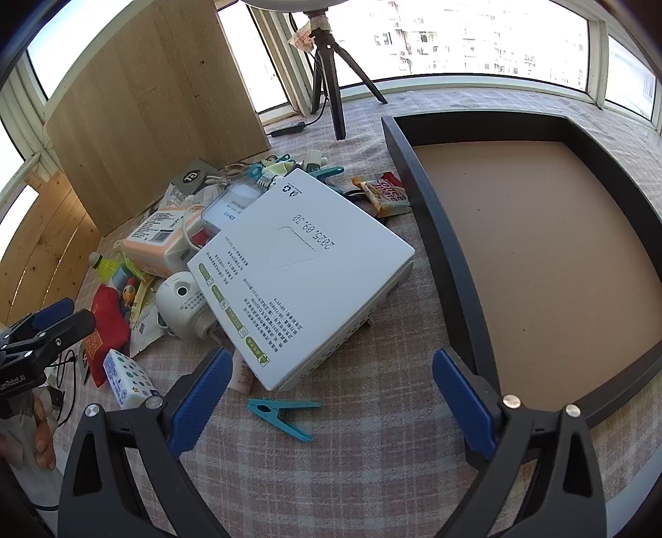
[request] Looking at this photo, is the white box at x=302, y=265 farther from the camera than the tray at x=418, y=174? (yes/no)
[reply] No.
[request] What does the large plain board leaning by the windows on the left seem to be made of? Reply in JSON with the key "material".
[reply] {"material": "wood"}
[request] Work out how far the snack packet at x=387, y=193 is from the camera's viewpoint. Reply in plain English.
[reply] Close to 0.245 m.
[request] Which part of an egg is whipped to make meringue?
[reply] The white
[request] Need the farther of the surface at x=158, y=332 and the surface at x=171, y=290 from the camera. Reply in plain English.
[reply] The surface at x=158, y=332 is further away.
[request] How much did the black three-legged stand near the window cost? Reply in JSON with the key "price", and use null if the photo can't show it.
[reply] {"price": null}
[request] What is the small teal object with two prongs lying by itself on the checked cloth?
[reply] A clothes peg
